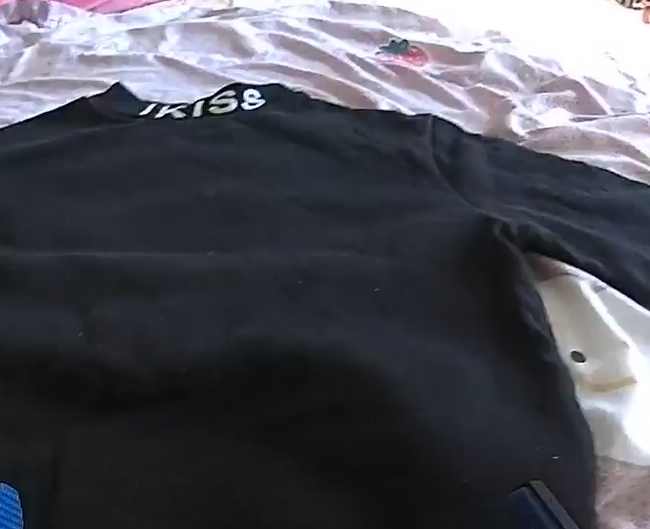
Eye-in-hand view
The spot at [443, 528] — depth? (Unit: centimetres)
About 17.9 centimetres
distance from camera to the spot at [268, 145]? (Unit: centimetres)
About 39.3 centimetres
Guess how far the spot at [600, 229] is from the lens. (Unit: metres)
About 0.313 metres
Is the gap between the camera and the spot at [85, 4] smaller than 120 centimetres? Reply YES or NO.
YES
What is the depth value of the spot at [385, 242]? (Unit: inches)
About 11.7 inches
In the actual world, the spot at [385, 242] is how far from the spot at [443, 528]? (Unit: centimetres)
About 15.2 centimetres
